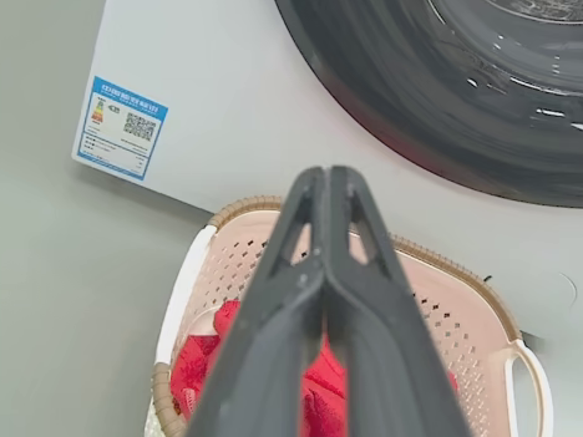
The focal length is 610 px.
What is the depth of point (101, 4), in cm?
84.5
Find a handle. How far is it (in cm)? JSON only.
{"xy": [522, 352], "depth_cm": 52.6}
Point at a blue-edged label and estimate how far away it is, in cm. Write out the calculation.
Location: (123, 122)
Edges: (84, 116), (156, 142)
Size in pixels = sqrt((156 - 84)^2 + (142 - 116)^2) = 77 px
Physical size: about 7.2 cm
Depth = focal length * physical size / size in pixels = 610 * 7.2 / 77 = 57.0 cm
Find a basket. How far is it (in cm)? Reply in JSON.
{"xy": [466, 315], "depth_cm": 56.7}
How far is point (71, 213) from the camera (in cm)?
61.4
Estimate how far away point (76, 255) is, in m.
0.587
